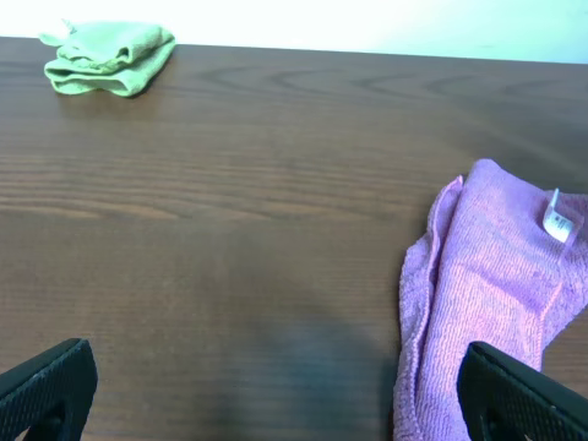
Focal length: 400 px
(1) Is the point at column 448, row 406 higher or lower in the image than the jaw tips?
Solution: Lower.
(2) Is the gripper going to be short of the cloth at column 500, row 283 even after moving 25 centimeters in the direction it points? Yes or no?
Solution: No.
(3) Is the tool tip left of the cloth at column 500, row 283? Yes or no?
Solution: Yes.
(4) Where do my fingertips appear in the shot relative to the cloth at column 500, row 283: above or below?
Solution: Below.
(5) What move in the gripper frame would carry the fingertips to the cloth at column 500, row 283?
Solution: 14.9 centimeters right, 7.8 centimeters down, 14.4 centimeters forward.
